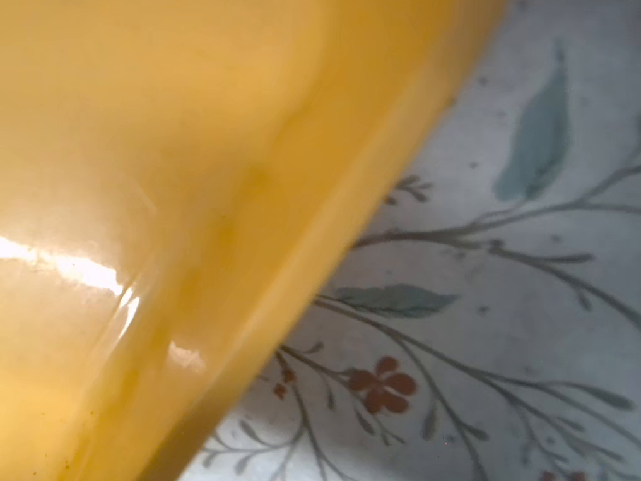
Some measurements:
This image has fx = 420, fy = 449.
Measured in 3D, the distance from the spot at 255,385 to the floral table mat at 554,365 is 0.070 m.
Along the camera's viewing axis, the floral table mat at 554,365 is 0.107 m out.
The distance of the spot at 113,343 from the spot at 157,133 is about 0.055 m.
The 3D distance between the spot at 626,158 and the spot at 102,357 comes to 0.130 m.
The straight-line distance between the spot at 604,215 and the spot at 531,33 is 0.038 m.
